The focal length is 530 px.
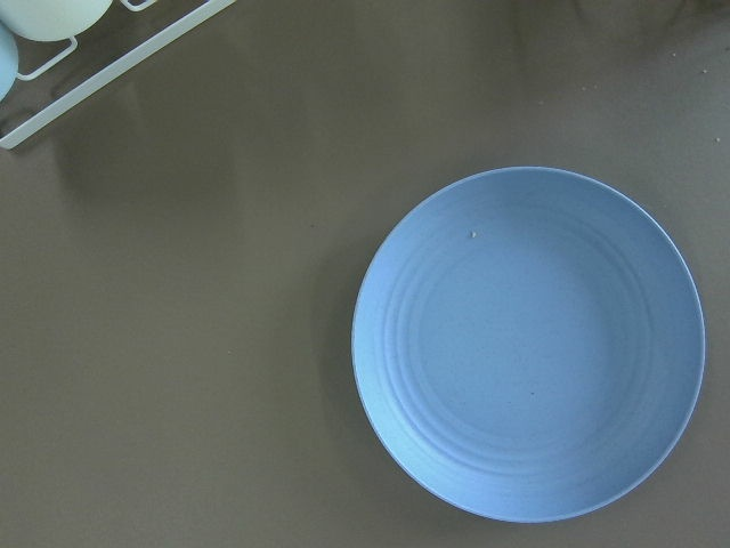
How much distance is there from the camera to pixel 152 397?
0.370 meters

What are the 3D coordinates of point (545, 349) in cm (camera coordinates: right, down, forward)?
(12.6, 5.1, 36.8)

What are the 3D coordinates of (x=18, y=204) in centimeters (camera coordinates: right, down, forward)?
(-24.5, -5.0, 37.3)

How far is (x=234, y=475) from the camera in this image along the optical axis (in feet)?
1.209

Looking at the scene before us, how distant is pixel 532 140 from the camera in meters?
0.376

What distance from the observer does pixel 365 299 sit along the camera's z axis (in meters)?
0.349

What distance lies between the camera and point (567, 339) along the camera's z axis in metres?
0.369

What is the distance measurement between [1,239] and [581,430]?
1.398ft

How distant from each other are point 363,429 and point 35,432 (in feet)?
0.751

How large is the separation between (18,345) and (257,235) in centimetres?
18.4

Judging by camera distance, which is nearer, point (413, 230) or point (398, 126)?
point (413, 230)

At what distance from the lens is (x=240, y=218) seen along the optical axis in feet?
1.224

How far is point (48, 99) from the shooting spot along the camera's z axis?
0.372 meters

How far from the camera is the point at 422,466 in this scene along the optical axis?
1.156ft

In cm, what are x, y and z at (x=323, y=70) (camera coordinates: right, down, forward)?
(-3.0, -14.6, 37.5)

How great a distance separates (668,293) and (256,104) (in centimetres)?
31.3

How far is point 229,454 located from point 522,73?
0.338 meters

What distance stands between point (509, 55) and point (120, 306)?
0.327m

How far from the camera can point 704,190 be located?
0.375 meters
